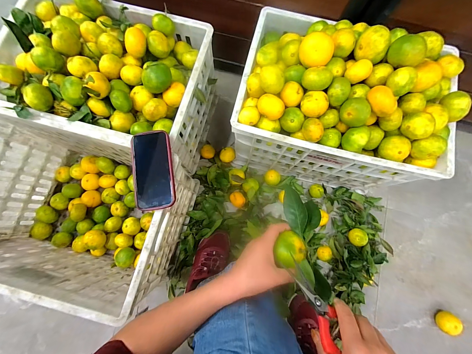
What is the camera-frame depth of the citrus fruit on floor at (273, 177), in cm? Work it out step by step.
Edge pixels: (263, 177), (281, 177)
Real span across the line of sight ≈ 6.2 cm
Apparent span = 281 - 263 = 18 px
Focal length ≈ 210 px
Distance from the camera = focal length × real span / apparent span = 210 × 6.2 / 18 = 72.3 cm
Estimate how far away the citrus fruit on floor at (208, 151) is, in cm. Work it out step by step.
Edge pixels: (200, 151), (215, 151)
Real span across the line of sight ≈ 5.6 cm
Apparent span = 215 - 200 = 15 px
Distance from the camera = focal length × real span / apparent span = 210 × 5.6 / 15 = 78.4 cm
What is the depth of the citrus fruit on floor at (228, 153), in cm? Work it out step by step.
Edge pixels: (219, 155), (235, 155)
Real span across the line of sight ≈ 5.9 cm
Apparent span = 235 - 219 = 16 px
Distance from the camera = focal length × real span / apparent span = 210 × 5.9 / 16 = 77.4 cm
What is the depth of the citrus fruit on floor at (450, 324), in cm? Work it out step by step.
Edge pixels: (435, 313), (462, 332)
Real span across the line of sight ≈ 10.4 cm
Apparent span = √((462 - 435)² + (332 - 313)²) = 33 px
Distance from the camera = focal length × real span / apparent span = 210 × 10.4 / 33 = 66.2 cm
